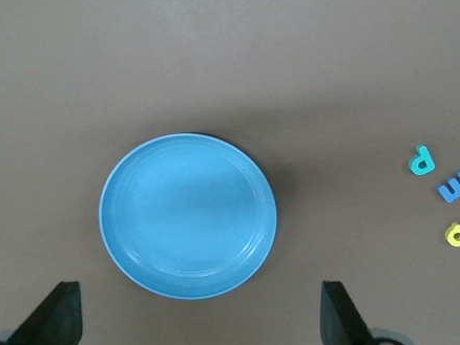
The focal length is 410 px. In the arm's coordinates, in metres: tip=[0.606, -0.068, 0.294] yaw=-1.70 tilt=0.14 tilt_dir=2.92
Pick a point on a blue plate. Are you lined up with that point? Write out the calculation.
Blue plate: at (187, 216)
Where the gripper would land: (222, 132)
Error right in the picture ≈ -0.043 m
Error up in the picture ≈ -0.097 m
Picture right, in the arm's axes = (cos(yaw), sin(yaw)) = (cos(-1.70), sin(-1.70)) = (-0.129, -0.992)
Picture up, in the arm's axes = (-sin(yaw), cos(yaw)) = (0.992, -0.129)
Move = error right × picture right + error up × picture up = -0.043 × (-0.129, -0.992) + (-0.097) × (0.992, -0.129) = (-0.091, 0.055) m
New position = tip + move = (0.606, -0.068) + (-0.091, 0.055) = (0.515, -0.013) m
Length of the move = √((-0.091)² + 0.055²) = 0.106 m
Lined up (within 0.02 m)? 0.106 ≥ 0.02, so no
